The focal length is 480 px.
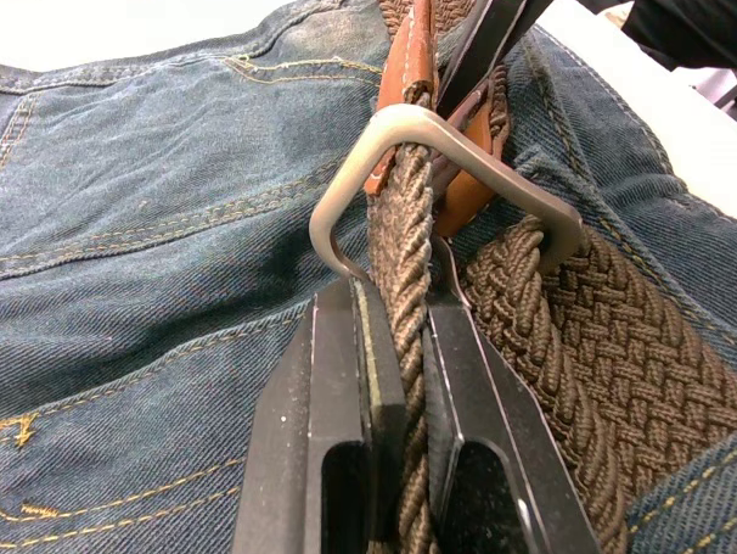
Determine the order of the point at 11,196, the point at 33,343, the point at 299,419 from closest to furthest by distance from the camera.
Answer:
1. the point at 299,419
2. the point at 33,343
3. the point at 11,196

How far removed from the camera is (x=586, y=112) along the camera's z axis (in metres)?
0.16

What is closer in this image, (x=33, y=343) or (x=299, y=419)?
(x=299, y=419)

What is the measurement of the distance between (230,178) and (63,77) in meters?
0.18

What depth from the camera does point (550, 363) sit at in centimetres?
8.0

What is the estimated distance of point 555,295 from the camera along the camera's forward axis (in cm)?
10.0

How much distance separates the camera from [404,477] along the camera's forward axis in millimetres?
63

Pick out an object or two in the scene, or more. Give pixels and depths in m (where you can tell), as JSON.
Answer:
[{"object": "buckle", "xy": [439, 163]}, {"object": "braided belt", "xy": [399, 272], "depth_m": 0.073}]

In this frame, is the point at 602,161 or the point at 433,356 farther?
the point at 602,161

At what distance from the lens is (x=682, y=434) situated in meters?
0.08

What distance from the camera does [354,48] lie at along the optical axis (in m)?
0.21

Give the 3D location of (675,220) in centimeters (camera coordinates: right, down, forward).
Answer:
(8.5, -1.5, 13.2)

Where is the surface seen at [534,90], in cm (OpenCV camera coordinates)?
(5.4, -6.0, 15.4)

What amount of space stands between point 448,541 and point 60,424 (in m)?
0.10

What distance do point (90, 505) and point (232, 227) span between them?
0.08 metres

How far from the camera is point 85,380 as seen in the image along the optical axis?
119mm

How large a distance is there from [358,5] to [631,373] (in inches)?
8.96

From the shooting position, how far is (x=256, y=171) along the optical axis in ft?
0.57
